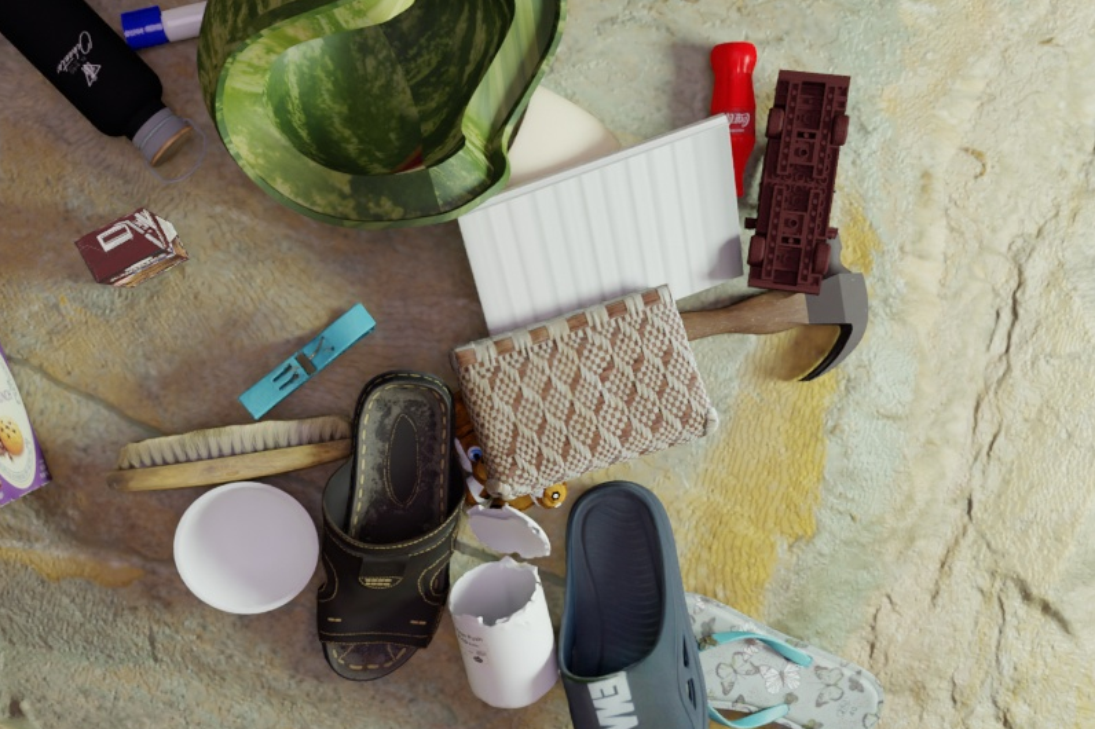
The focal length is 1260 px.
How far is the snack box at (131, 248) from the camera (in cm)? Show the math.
Endpoints: (88, 270), (174, 229)
Physical size: about 6.9 cm
Size in pixels = sqrt((174 - 88)^2 + (270 - 229)^2) = 95 px
Distance = focal length * physical size / size in pixels = 1260 * 6.9 / 95 = 91.5 cm
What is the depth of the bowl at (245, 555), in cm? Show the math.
Endpoints: (173, 547), (319, 547)
Physical size: about 11.5 cm
Size in pixels = 319 - 173 = 146 px
Distance = focal length * physical size / size in pixels = 1260 * 11.5 / 146 = 99.2 cm
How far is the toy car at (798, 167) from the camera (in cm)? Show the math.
Endpoints: (808, 72), (785, 291)
Physical size: about 17.4 cm
Size in pixels = sqrt((808 - 785)^2 + (291 - 72)^2) = 220 px
Distance = focal length * physical size / size in pixels = 1260 * 17.4 / 220 = 99.7 cm
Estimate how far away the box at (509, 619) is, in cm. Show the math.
Endpoints: (494, 509), (507, 709)
Physical size: about 15.7 cm
Size in pixels = sqrt((507 - 494)^2 + (709 - 509)^2) = 200 px
Distance = focal length * physical size / size in pixels = 1260 * 15.7 / 200 = 98.9 cm
